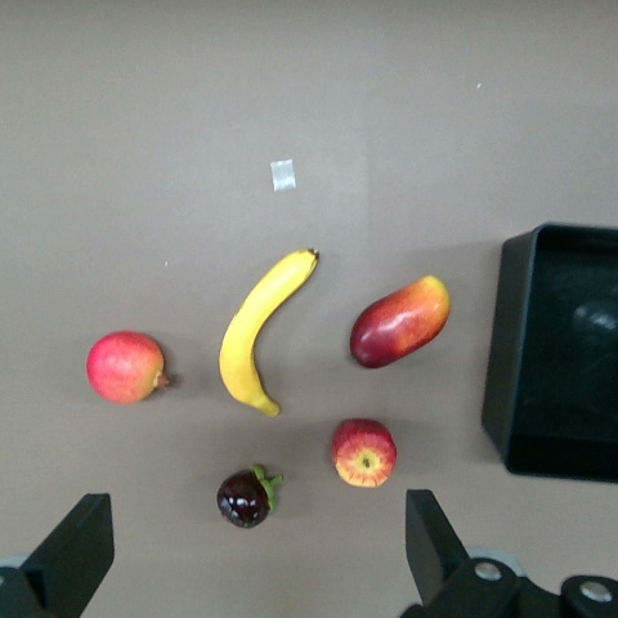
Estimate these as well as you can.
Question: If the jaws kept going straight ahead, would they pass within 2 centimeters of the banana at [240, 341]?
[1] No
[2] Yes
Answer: 1

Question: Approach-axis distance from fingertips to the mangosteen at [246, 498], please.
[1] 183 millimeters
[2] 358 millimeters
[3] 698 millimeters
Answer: 2

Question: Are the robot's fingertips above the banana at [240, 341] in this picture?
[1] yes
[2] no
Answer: 2

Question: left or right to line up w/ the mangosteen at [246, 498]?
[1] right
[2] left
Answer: 2

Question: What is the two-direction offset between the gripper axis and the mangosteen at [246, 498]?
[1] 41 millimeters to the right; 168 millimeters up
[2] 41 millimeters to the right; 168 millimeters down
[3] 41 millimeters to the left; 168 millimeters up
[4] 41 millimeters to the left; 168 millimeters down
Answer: 4

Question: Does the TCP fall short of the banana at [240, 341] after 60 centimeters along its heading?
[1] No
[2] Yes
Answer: 1

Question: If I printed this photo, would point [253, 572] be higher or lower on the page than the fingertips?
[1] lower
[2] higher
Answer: 1

